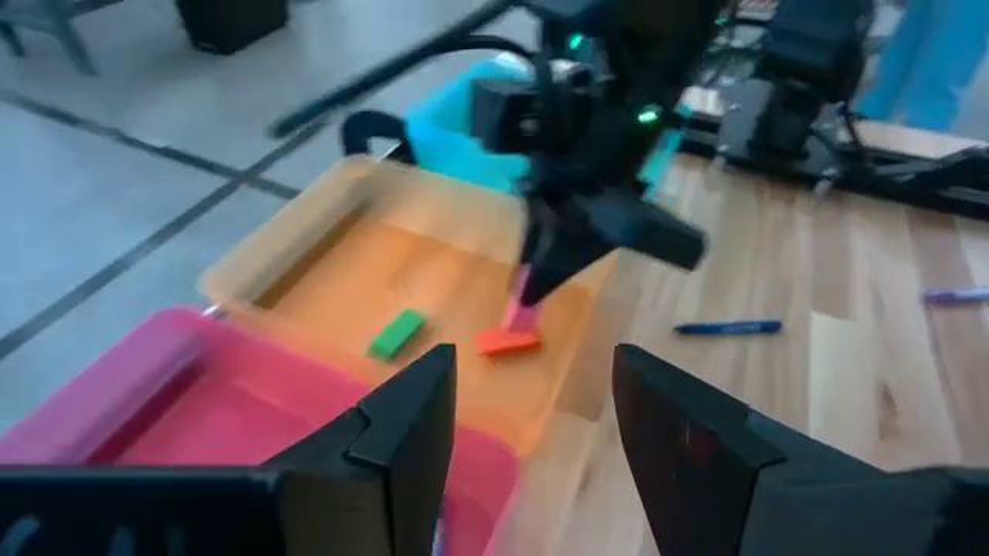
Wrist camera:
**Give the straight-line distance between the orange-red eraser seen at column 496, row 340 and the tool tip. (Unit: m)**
Approx. 0.266 metres.

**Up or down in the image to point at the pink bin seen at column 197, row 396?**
Down.

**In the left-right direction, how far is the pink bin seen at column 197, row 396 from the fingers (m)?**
0.220 metres left.

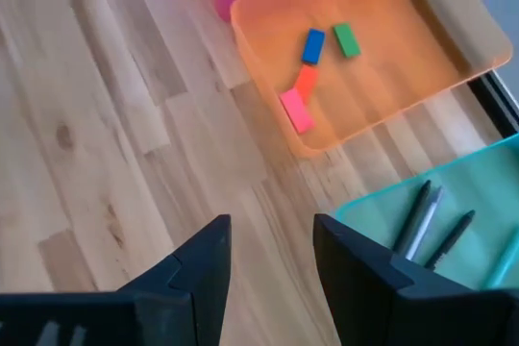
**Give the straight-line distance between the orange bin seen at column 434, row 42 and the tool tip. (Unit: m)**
Approx. 0.418 metres.

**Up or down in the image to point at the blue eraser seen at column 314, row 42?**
Up.

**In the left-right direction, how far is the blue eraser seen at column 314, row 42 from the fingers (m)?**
0.073 metres right.

